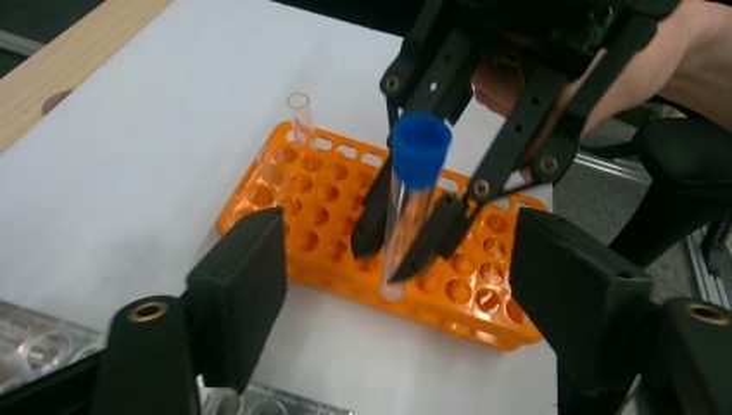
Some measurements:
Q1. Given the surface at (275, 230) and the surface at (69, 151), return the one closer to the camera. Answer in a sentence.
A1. The nearer to the camera, of the surface at (275, 230) and the surface at (69, 151), is the surface at (275, 230).

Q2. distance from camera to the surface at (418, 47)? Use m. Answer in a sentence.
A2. Judging by eye, the surface at (418, 47) is 0.141 m from the camera.

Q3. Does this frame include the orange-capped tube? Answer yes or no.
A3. no

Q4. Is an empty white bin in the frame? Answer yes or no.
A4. no

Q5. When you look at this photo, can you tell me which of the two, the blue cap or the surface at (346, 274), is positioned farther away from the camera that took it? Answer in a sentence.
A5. As for the blue cap and the surface at (346, 274), the farther away is the surface at (346, 274).

